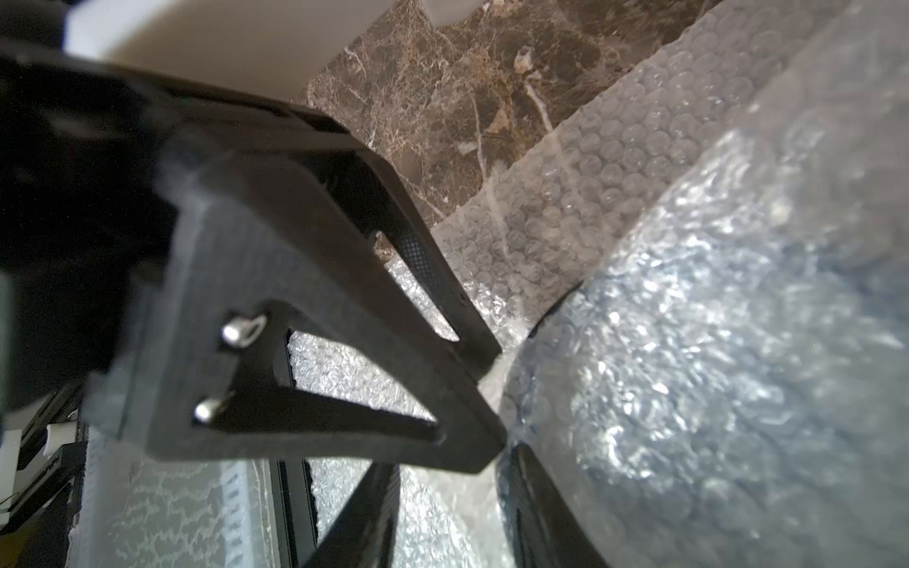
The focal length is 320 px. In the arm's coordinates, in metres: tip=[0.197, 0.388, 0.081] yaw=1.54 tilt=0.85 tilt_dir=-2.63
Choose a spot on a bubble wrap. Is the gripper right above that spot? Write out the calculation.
Bubble wrap: at (550, 214)
Where the gripper would land: (525, 428)
Gap right in the picture: about 0.018 m
Gap up in the picture: about 0.098 m
Picture right, in the arm's axes = (cos(yaw), sin(yaw)) = (cos(1.54), sin(1.54)) = (0.031, 1.000)
Picture up, in the arm's axes = (-sin(yaw), cos(yaw)) = (-1.000, 0.031)
Move = gap right * picture right + gap up * picture up = 0.018 * (0.031, 1.000) + 0.098 * (-1.000, 0.031) = (-0.097, 0.021) m
Goal = tip + move = (0.197, 0.388) + (-0.097, 0.021) = (0.100, 0.409) m
Distance to move = sqrt((-0.097)^2 + 0.021^2) = 0.099 m
Lined up (within 0.02 m)? 0.099 >= 0.02, so no
